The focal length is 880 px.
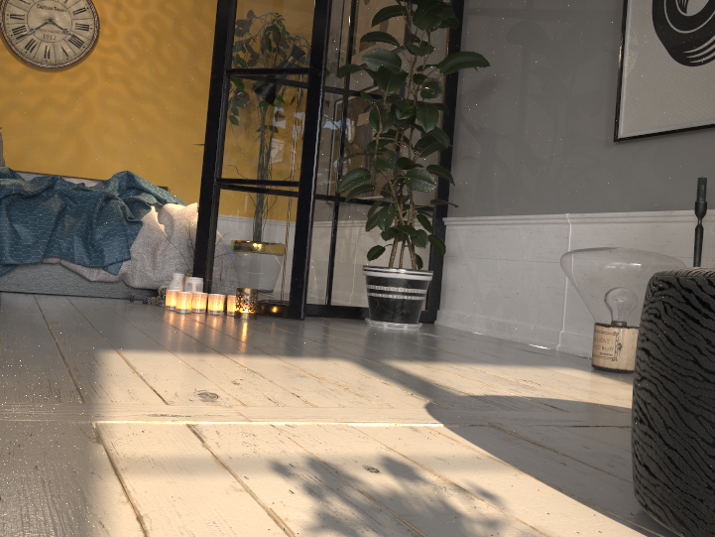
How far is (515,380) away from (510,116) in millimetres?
2116

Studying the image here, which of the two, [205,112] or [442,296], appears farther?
[205,112]

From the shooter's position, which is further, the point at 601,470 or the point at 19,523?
the point at 601,470

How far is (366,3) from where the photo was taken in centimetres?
472

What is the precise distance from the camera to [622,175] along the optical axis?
3.56 m

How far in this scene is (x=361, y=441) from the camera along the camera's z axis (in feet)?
5.08

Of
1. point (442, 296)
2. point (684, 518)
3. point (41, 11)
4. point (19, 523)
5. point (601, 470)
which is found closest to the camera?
point (19, 523)

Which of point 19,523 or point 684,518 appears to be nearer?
point 19,523

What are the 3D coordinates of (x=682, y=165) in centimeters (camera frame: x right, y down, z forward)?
(121, -38, 324)

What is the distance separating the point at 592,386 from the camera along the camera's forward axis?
2.62 metres

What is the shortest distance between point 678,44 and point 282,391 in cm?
217

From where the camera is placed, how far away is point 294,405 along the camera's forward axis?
6.12 ft

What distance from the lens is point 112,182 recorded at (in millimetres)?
5190

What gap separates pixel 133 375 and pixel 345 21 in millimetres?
3075

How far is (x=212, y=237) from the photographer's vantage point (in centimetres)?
441

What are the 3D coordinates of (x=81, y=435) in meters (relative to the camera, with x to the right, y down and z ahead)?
(-0.44, 0.27, 1.41)

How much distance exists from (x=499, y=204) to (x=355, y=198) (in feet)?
2.61

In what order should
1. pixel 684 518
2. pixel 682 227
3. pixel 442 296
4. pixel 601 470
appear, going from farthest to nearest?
pixel 442 296 > pixel 682 227 > pixel 601 470 > pixel 684 518

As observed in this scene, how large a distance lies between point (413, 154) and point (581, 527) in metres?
3.86

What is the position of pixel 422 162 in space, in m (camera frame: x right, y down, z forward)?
(0.37, -0.59, 4.89)

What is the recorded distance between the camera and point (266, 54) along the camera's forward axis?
4320mm

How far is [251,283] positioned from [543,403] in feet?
7.72

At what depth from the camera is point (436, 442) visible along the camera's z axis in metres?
1.61
